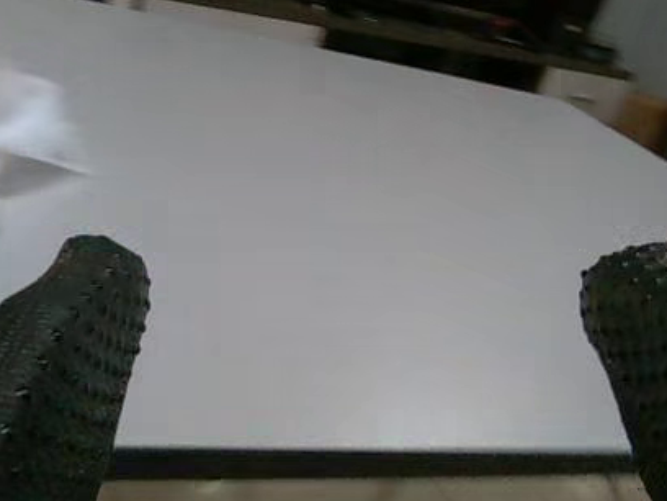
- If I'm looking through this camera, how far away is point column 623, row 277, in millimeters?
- It's roughly 94 mm from the lens.
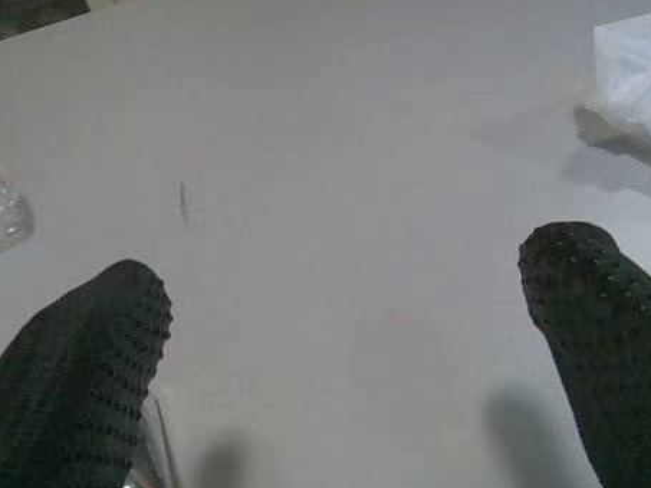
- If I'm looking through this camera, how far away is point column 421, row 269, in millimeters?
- It's roughly 195 mm from the lens.
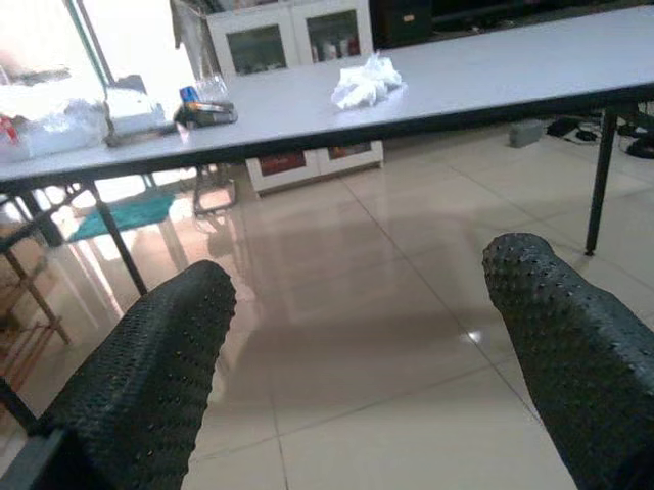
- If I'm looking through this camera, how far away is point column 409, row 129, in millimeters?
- It's roughly 528 mm from the lens.
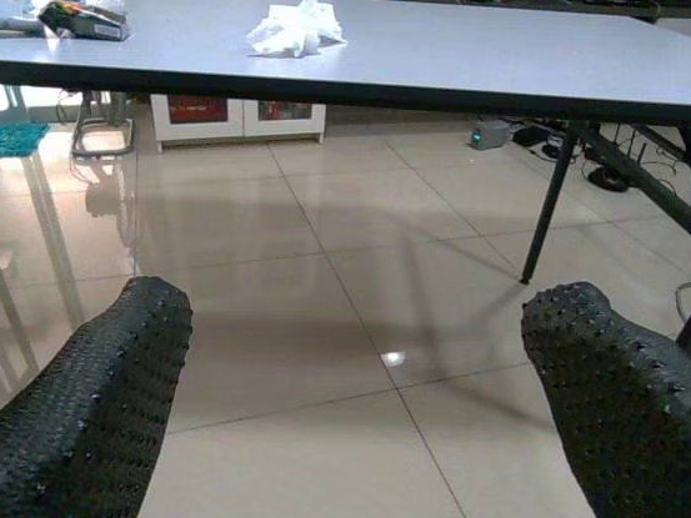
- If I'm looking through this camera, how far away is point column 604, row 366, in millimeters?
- It's roughly 79 mm from the lens.
